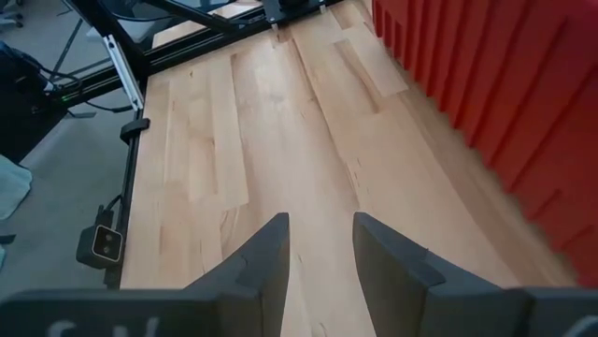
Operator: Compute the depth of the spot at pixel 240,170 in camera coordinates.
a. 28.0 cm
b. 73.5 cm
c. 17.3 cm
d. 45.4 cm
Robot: d.
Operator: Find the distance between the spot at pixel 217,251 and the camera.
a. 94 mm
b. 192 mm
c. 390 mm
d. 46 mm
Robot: c.
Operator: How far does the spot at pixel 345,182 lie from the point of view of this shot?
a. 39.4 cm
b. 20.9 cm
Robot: a.
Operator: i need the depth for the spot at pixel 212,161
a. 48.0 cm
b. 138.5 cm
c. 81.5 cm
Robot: a.
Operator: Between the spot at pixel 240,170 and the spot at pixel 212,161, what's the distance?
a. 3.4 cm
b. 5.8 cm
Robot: b.
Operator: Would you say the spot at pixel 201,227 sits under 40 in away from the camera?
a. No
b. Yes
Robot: b.
